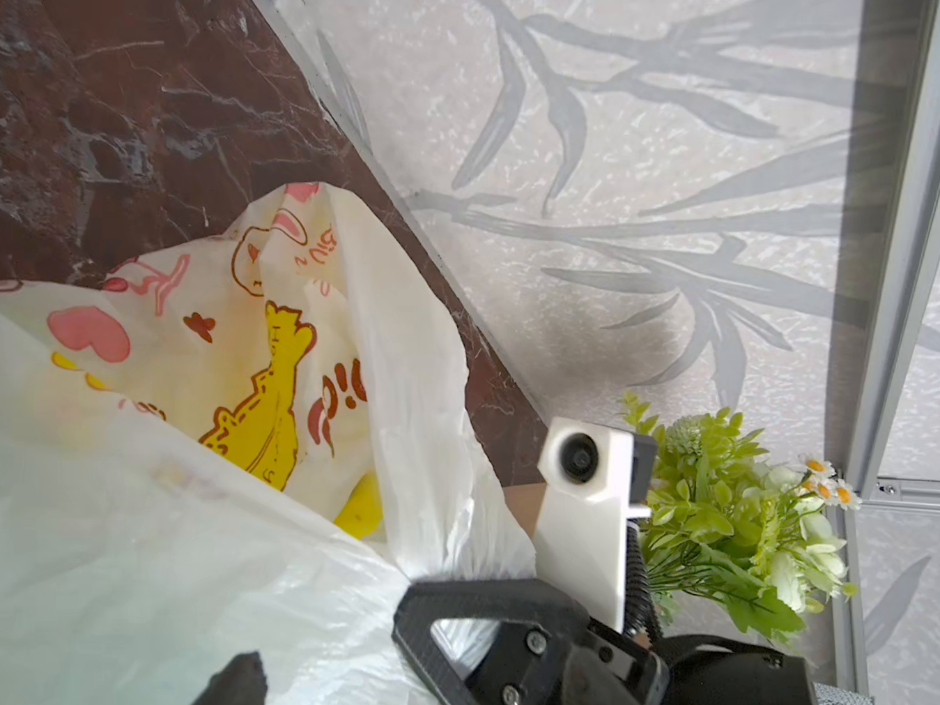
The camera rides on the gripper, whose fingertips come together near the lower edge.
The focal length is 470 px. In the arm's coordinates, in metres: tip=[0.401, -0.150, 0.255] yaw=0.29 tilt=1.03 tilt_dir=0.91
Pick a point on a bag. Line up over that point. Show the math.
Bag: pixel (440, 566)
Spot straight below the gripper: (35, 534)
Error right in the picture ≈ 0.061 m
Error up in the picture ≈ 0.003 m
Picture right, in the arm's axes = (cos(yaw), sin(yaw)) = (cos(0.29), sin(0.29)) = (0.958, 0.286)
Picture up, in the arm's axes = (-sin(yaw), cos(yaw)) = (-0.286, 0.958)
Move = error right × picture right + error up × picture up = 0.061 × (0.958, 0.286) + 0.003 × (-0.286, 0.958) = (0.058, 0.020) m
Goal = tip + move = (0.401, -0.150) + (0.058, 0.020) = (0.459, -0.130) m
Distance to move = √(0.058² + 0.020²) = 0.061 m
Lined up before the move (within 0.02 m)? 0.061 ≥ 0.02, so no
